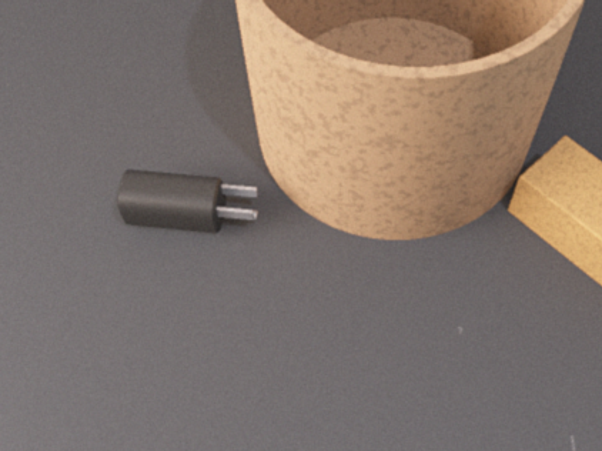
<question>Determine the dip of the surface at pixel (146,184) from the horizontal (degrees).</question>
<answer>Roughly 0 deg</answer>
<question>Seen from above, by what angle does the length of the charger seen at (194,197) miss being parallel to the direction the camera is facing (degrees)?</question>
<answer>Roughly 79 deg</answer>
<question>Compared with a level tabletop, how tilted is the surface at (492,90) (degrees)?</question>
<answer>Roughly 89 deg</answer>
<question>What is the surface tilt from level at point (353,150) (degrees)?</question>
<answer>Roughly 89 deg</answer>
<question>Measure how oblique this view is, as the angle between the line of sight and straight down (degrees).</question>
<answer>Roughly 30 deg</answer>
